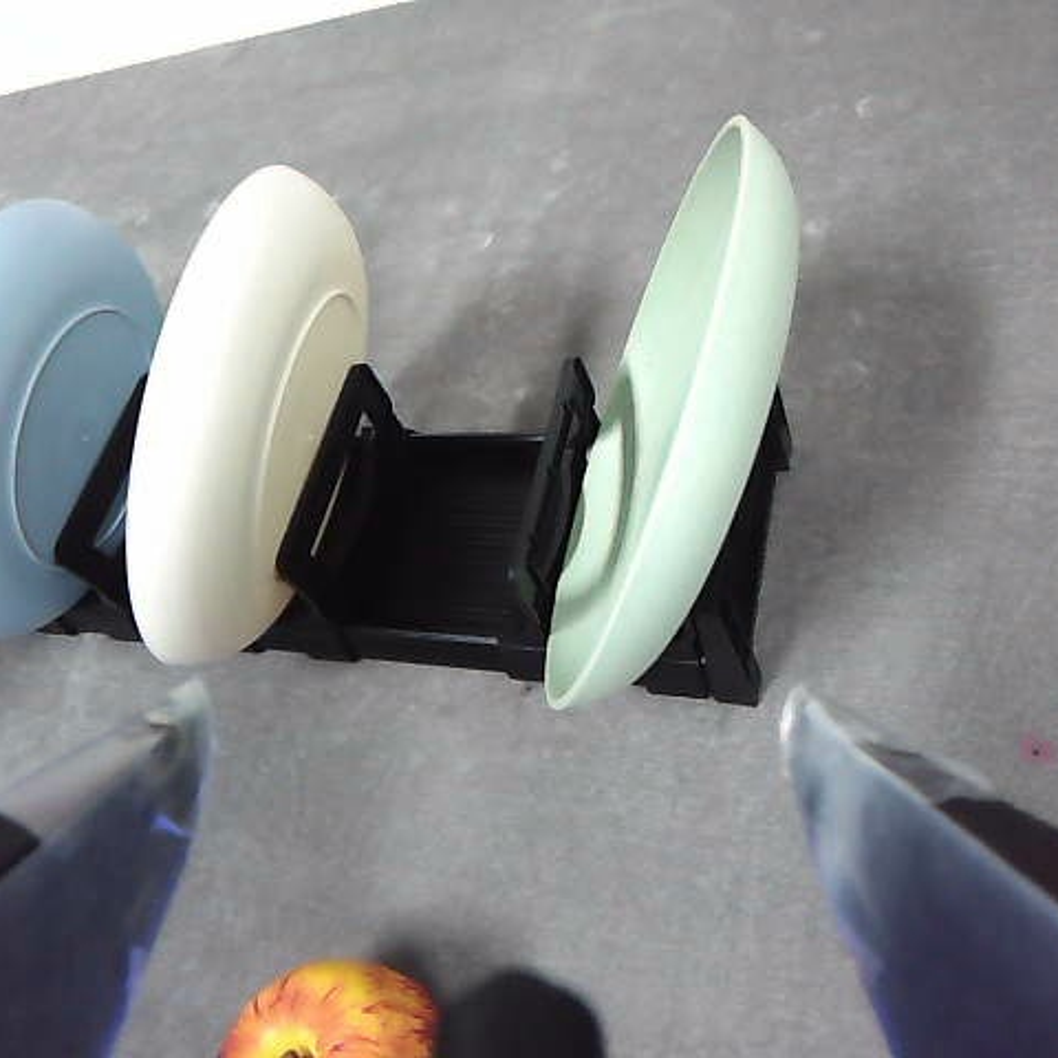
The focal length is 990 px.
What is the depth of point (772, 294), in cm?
25.5
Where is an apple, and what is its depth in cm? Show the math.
Location: (331, 1010)
Endpoints: (243, 1008), (437, 1008)
Apparent size = 437 - 243 = 194 px
Actual size ≈ 6.2 cm
Distance from the camera = focal length · actual size / apparent size = 990 · 6.2 / 194 = 31.6 cm
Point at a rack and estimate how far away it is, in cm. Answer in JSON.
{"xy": [441, 541], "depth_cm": 46.2}
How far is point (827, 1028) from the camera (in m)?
0.311
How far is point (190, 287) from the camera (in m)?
0.308
